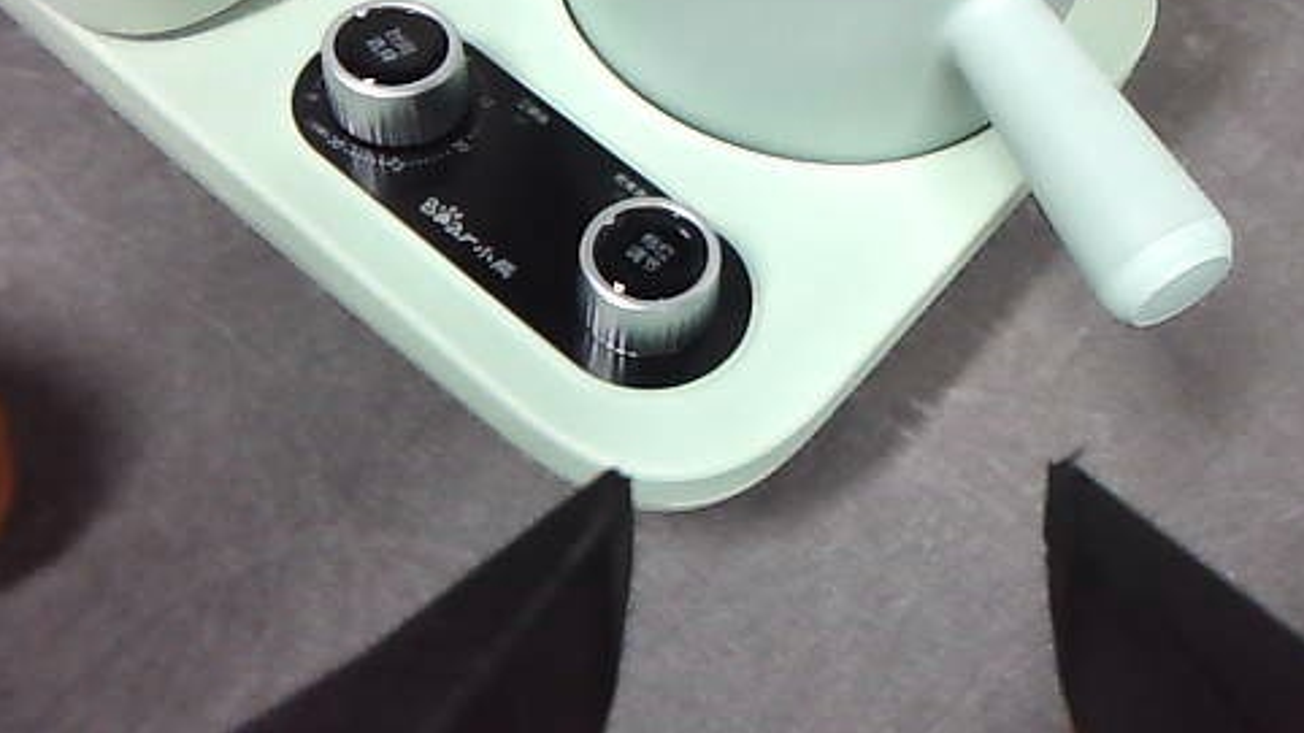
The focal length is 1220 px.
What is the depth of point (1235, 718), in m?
0.077
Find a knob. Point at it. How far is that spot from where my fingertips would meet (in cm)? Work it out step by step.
Where the fingertips would meet: pixel (845, 508), depth ≈ 12.3 cm
Knob: pixel (396, 77), depth ≈ 29.7 cm
Ahead = object depth − fingertip depth = 29.7 − 12.3 = 17.4 cm
Right of the fingertips ≈ -10.8 cm
Down from the fingertips ≈ -6.3 cm
Straight-line distance = √(ahead² + right² + down²) = √(17.4² + (-10.8)² + (-6.3)²) = 21.4 cm
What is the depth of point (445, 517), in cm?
31.3
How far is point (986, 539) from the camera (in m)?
0.338
